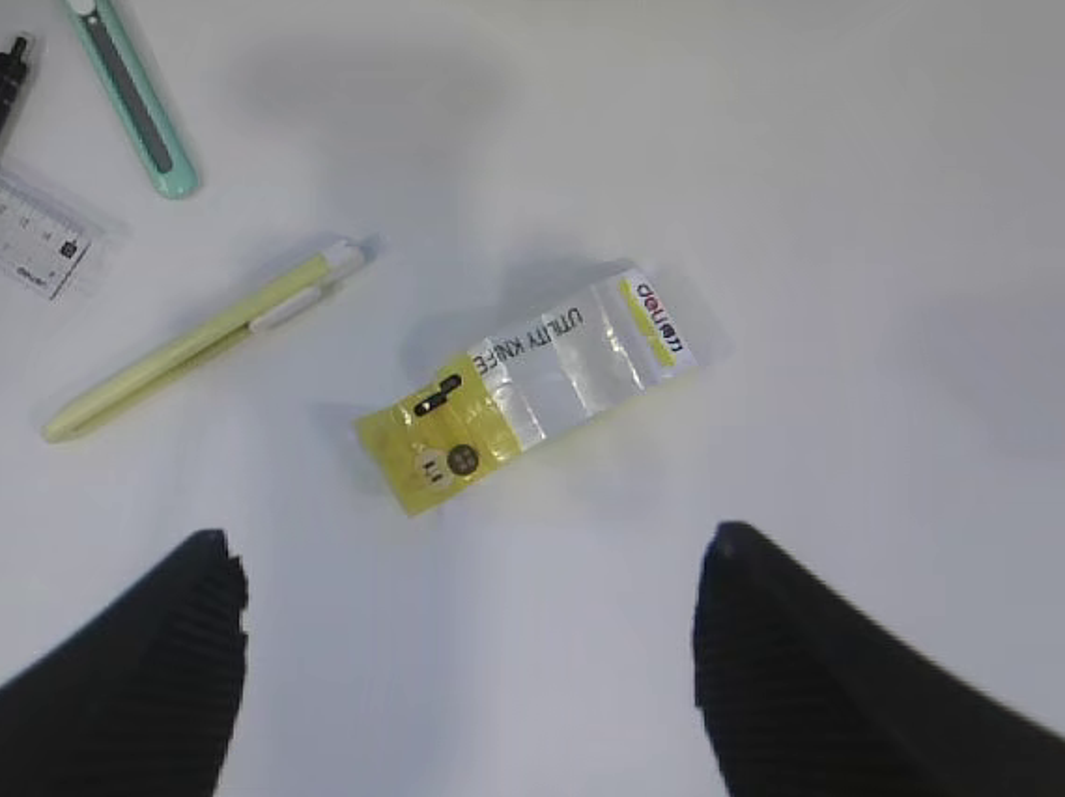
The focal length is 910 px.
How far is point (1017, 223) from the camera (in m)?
0.328
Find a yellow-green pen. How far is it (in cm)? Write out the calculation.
Location: (299, 288)
Endpoints: (47, 439), (363, 250)
Size in the image = sqrt((363 - 47)^2 + (439 - 250)^2) = 368 px
Physical size ≈ 12.8 cm
Depth = focal length * physical size / size in the image = 910 * 12.8 / 368 = 31.7 cm
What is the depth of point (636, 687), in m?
0.313
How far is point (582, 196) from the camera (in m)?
0.337
